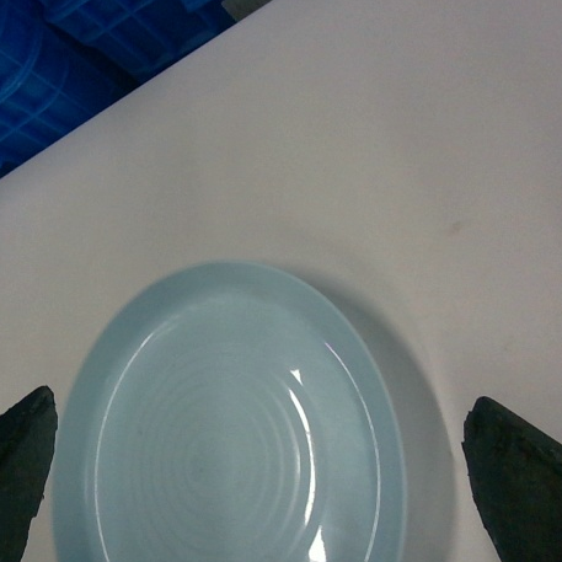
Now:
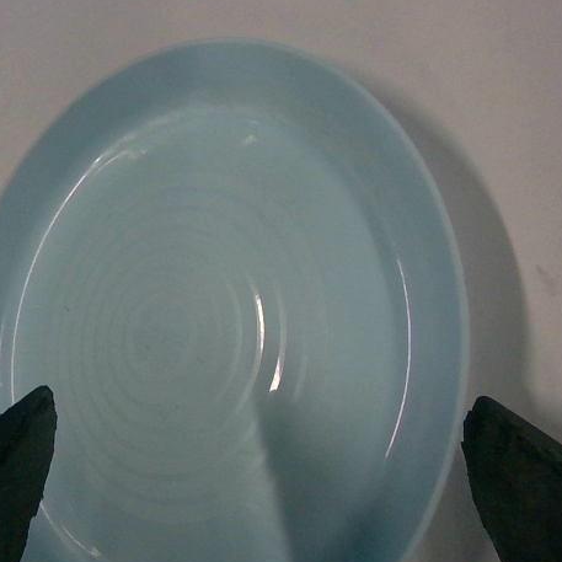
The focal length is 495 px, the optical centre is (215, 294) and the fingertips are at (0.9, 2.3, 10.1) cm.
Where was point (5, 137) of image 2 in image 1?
[90, 281]
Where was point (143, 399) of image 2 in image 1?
[197, 509]
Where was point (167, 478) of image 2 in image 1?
out of view
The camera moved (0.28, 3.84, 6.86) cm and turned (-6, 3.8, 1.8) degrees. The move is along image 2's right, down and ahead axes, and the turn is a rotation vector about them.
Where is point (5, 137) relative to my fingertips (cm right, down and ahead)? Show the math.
Same point in image 1: (90, 281)
Lens distortion: small
Corrected for the turn = (90, 281) rotated by (6, -3.8, -1.8) degrees = (52, 233)
Shift in y = 233 - 137 = 96 px
Pixels from centre = 233 - 294 = -61 px
Depth = (focal length * move down - pixels from centre * move ahead) / shift = (495 * 3.84 - (-61) * 6.86) / 96 = (1900.8 - (-418.46)) / 96 = 2319.26 / 96 = 24.2 cm
Right of the camera = (x - centre x) * depth / focal length = (5 - 215) * 24.2 / 495 = -10.3 cm
Down from the camera = (y - centre y) * depth / focal length = (137 - 294) * 24.2 / 495 = -7.7 cm
From the fingertips = (right, down, depth) - fingertips = (-10.3, -7.7, 24.2) - (0.9, 2.3, 10.1) = (-11.2, -10.0, 14.1) cm
Between the fingers? no
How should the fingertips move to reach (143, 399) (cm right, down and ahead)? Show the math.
Same point in image 1: (197, 509)
Lens distortion: small
Corrected for the turn = (197, 509) rotated by (6, -3.8, -1.8) degrees = (171, 452)
Shift in y = 452 - 399 = 53 px
Pixels from centre = 452 - 294 = 158 px
Depth = (focal length * move down - pixels from centre * move ahead) / shift = (495 * 3.84 - 158 * 6.86) / 53 = (1900.8 - 1083.88) / 53 = 816.92 / 53 = 15.4 cm
Right of the camera = (x - centre x) * depth / focal length = (143 - 215) * 15.4 / 495 = -2.2 cm
Down from the camera = (y - centre y) * depth / focal length = (399 - 294) * 15.4 / 495 = 3.3 cm
From the fingertips = (right, down, depth) - fingertips = (-2.2, 3.3, 15.4) - (0.9, 2.3, 10.1) = (-3.1, 1.0, 5.3) cm
Between the fingers? no
